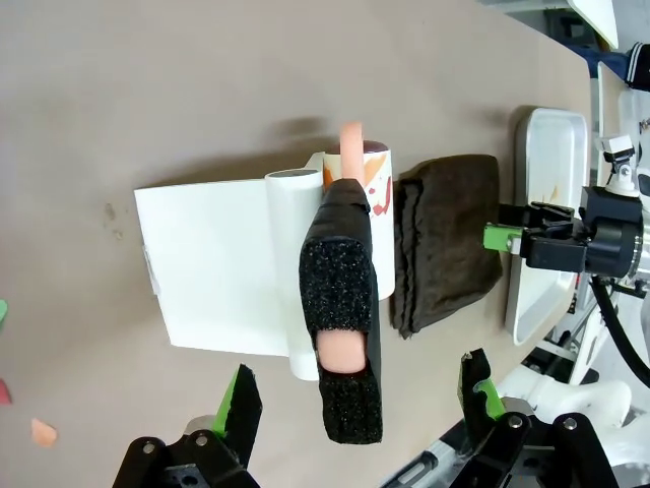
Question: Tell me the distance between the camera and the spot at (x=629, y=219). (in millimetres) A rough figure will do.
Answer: 277

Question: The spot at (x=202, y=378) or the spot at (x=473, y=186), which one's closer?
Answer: spot at (x=202, y=378)

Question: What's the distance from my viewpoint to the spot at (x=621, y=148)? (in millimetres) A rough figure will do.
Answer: 269

